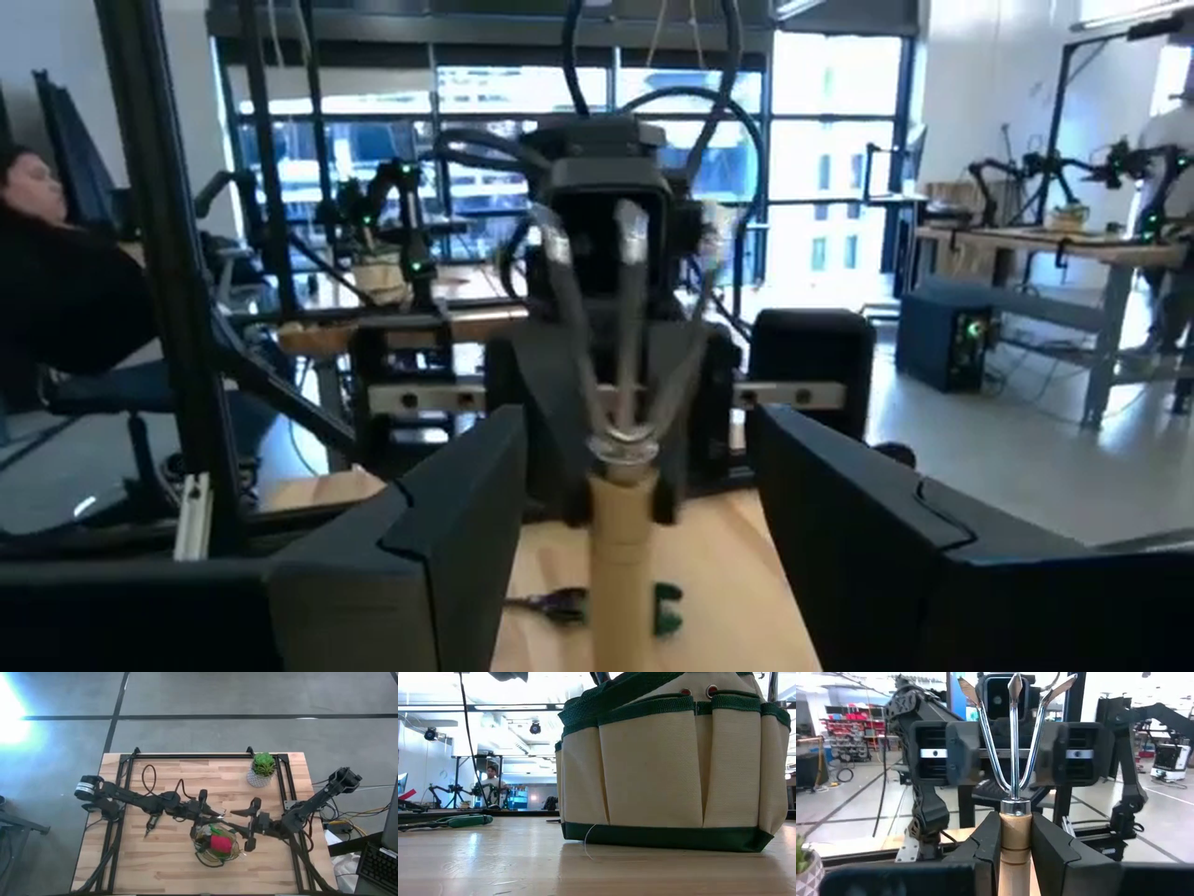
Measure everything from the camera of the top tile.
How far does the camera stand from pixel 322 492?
2.394 feet

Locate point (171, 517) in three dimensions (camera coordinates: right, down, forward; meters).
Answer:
(-1.509, 0.670, 2.149)

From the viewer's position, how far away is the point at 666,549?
62.3cm

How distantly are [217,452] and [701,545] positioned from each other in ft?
1.584

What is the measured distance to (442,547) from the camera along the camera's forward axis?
0.065m

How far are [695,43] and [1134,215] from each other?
3.081 m

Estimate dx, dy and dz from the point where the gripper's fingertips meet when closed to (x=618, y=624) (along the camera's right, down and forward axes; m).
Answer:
(-0.004, 0.056, 0.045)

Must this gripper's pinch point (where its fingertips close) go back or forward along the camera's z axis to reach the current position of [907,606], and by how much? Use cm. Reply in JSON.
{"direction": "back", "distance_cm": 4.6}

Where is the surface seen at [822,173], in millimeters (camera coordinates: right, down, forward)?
(1882, -1299, 5002)

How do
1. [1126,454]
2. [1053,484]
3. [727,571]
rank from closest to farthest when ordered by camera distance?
[727,571] < [1053,484] < [1126,454]

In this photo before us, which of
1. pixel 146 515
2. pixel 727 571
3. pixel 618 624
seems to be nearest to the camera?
pixel 618 624

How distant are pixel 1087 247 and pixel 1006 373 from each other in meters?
0.840

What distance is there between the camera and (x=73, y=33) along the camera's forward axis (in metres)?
3.376

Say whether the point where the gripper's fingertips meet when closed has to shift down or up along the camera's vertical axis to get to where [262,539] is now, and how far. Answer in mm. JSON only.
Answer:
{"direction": "down", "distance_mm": 198}

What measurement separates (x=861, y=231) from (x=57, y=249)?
4995 mm

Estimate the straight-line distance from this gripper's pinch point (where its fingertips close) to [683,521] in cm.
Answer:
60.2

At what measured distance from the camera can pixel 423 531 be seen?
65mm

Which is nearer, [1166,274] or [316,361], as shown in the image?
[316,361]

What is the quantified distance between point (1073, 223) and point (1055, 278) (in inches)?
13.84

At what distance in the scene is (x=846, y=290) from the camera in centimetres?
489.1

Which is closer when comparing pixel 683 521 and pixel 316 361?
pixel 683 521

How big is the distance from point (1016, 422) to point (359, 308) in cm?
299.1

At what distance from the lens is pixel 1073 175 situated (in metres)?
3.365

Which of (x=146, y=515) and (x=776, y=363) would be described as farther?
(x=146, y=515)

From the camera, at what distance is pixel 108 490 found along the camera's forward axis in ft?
7.484

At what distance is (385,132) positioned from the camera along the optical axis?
4.302 metres

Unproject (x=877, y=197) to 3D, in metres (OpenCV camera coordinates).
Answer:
(2.141, -1.004, 4.562)
